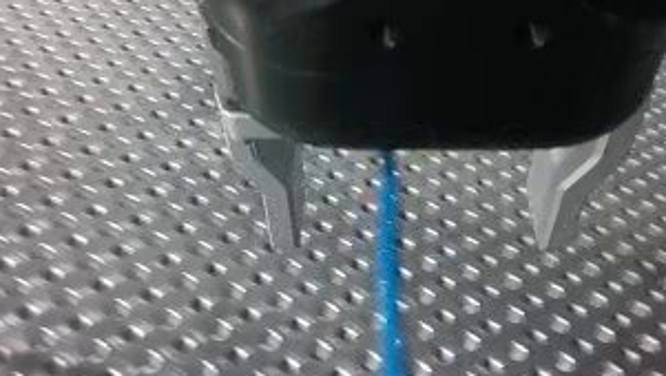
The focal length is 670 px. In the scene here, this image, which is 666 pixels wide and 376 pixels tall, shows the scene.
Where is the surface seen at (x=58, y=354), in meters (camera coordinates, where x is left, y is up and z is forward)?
(0.099, -0.060, 0.249)

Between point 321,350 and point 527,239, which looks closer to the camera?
point 321,350

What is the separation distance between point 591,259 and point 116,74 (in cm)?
27.7

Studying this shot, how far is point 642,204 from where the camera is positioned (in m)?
0.363

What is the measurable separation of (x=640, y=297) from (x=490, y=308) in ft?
0.249

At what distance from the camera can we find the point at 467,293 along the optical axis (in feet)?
0.967

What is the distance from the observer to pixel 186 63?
409mm

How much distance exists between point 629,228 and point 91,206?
264 millimetres

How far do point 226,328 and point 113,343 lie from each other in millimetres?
41

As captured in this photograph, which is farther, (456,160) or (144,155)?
(456,160)

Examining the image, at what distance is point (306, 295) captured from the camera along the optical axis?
0.928 feet

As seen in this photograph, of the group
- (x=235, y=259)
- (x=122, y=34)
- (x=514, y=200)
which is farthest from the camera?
(x=122, y=34)

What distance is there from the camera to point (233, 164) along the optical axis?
342 millimetres

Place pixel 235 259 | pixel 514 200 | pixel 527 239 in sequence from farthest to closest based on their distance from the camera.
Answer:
1. pixel 514 200
2. pixel 527 239
3. pixel 235 259

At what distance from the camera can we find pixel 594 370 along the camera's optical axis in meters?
0.270

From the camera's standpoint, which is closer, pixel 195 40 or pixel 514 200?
pixel 514 200

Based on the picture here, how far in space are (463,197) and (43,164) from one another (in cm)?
20.5

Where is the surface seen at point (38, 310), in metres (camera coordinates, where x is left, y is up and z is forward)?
(0.112, -0.047, 0.264)

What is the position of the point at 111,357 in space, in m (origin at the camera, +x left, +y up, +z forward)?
(0.080, -0.062, 0.250)

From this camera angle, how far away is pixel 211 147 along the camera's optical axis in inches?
13.82

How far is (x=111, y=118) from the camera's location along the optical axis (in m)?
0.358

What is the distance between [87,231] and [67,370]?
0.229 feet

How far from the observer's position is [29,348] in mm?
250
